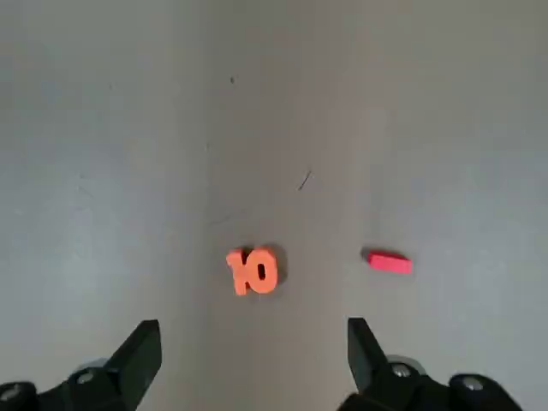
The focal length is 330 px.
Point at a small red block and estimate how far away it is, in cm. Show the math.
Pixel: (381, 260)
Edge pixels: (367, 258), (412, 266)
Apparent span = sqrt((412 - 367)**2 + (266 - 258)**2) = 46 px
Actual span ~ 3.5 cm
Distance = focal length * actual span / apparent span = 330 * 3.5 / 46 = 25.1 cm
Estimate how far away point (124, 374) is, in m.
0.108
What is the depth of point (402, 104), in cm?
25.5
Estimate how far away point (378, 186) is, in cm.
26.5
